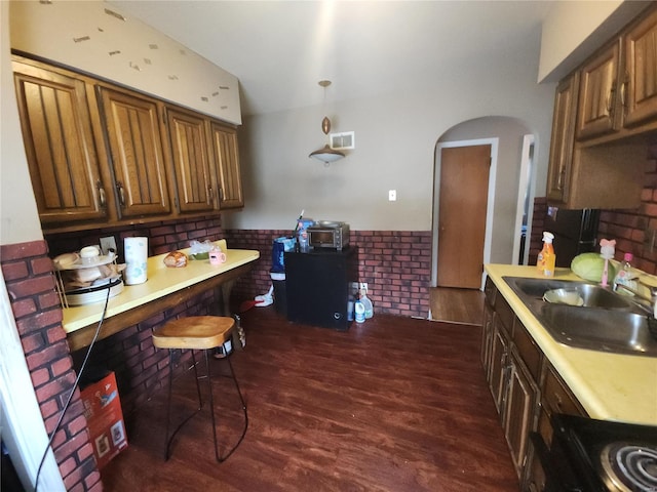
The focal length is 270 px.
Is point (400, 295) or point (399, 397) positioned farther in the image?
point (400, 295)

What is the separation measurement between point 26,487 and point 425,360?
2.37m

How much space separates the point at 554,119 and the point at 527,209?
2.08 metres

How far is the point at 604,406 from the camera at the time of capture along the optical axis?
2.36 feet

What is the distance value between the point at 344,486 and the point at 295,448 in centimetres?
34

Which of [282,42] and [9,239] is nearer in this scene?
[9,239]

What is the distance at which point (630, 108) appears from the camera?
3.72 feet

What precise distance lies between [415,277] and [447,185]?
1617mm

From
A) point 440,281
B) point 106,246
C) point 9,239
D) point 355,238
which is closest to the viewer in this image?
point 9,239

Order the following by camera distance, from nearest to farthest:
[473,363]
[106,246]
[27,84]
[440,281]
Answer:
[27,84] < [106,246] < [473,363] < [440,281]

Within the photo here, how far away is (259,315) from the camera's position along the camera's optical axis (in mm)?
3229

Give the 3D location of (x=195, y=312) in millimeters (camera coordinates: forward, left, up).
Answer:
(2404, 1191, -593)

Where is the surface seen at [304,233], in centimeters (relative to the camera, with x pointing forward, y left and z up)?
(285, 26, 14)

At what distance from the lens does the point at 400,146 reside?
2.83 metres

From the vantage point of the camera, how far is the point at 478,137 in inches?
141

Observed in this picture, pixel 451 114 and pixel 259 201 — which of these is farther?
pixel 259 201

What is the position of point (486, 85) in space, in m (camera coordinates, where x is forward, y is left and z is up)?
(2.46, -1.45, 1.47)

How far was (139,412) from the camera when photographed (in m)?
1.82

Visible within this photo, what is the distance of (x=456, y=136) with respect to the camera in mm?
3645

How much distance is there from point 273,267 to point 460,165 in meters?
2.87

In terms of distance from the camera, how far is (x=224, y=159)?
93.9 inches

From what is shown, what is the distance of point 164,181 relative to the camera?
72.4 inches

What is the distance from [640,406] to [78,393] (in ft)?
6.53
